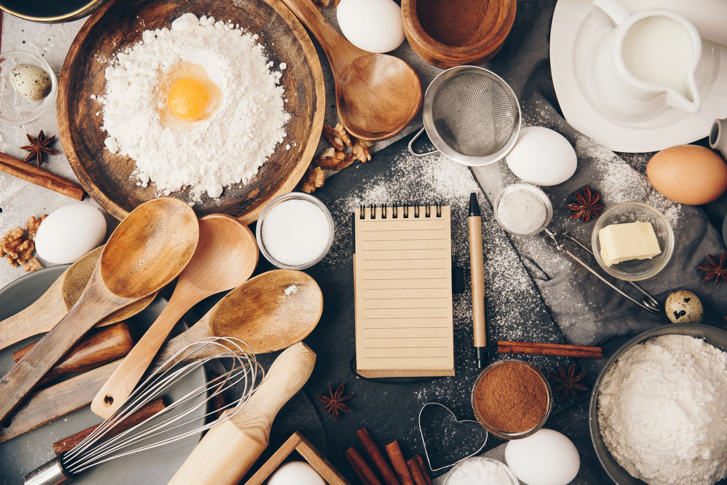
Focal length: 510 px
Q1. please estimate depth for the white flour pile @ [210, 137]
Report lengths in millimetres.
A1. 399 mm

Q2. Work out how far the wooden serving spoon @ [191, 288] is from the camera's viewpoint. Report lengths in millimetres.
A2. 401 mm

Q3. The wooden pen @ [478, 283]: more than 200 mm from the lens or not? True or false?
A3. True

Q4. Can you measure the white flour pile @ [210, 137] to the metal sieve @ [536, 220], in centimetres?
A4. 26.6 cm

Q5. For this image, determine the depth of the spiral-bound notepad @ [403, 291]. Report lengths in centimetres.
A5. 40.8 cm

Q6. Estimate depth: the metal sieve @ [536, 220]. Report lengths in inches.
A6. 15.9 in

